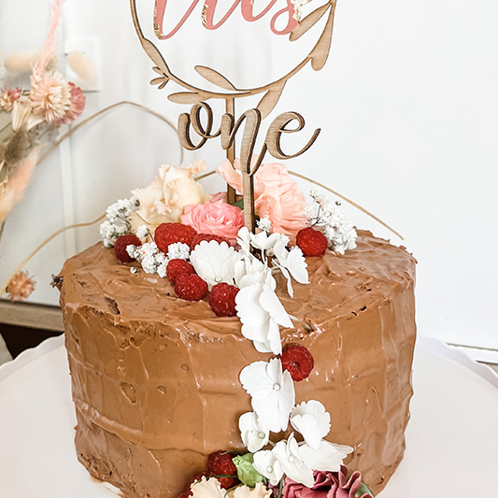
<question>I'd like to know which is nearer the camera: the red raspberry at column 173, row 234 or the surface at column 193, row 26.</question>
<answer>The red raspberry at column 173, row 234</answer>
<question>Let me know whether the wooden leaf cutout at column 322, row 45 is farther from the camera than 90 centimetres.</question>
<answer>No</answer>
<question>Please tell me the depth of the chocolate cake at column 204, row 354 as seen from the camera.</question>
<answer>46.3 centimetres</answer>
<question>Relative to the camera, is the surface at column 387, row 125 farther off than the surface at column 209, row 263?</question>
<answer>Yes</answer>
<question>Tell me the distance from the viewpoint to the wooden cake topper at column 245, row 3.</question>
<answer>52.1 centimetres</answer>
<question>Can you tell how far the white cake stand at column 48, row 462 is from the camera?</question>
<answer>52.0 centimetres</answer>
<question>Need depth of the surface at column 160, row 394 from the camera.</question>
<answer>47.2 centimetres</answer>
